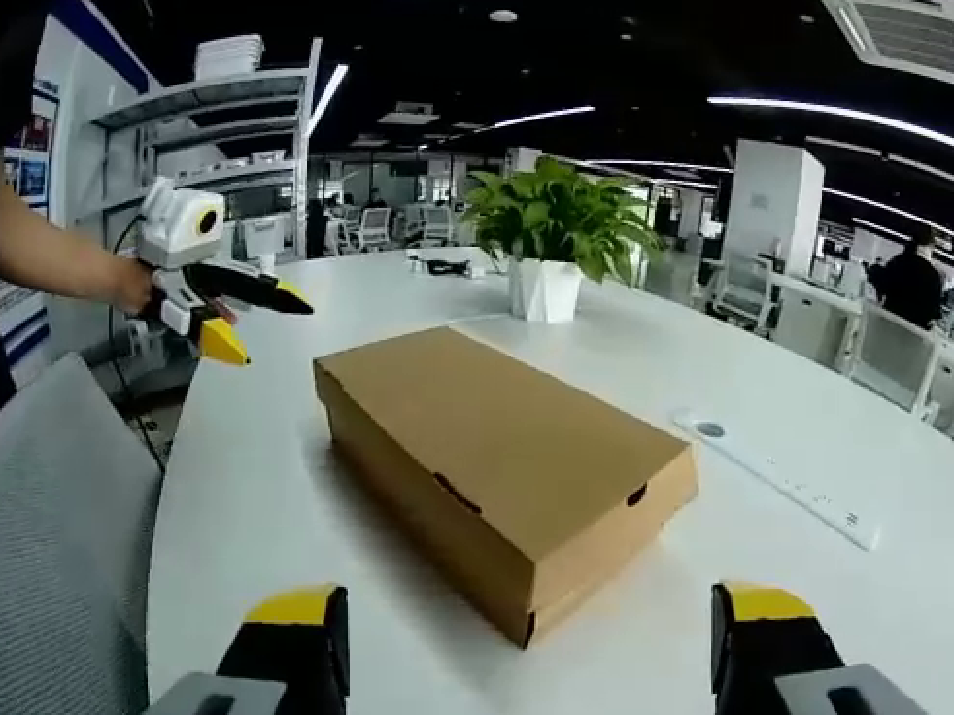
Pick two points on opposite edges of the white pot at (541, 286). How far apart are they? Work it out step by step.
Actual size ~ 13.5 cm
Edges: (510, 290), (578, 290)
Size in the image = 578 - 510 = 68 px
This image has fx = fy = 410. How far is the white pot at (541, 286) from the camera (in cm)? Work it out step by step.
Depth = focal length * actual size / size in the image = 410 * 13.5 / 68 = 81.4 cm
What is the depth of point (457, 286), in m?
1.05
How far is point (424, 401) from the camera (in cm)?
29.0
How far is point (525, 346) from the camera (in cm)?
67.4
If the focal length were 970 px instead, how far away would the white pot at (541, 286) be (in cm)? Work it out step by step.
Depth = focal length * actual size / size in the image = 970 * 13.5 / 68 = 192.6 cm
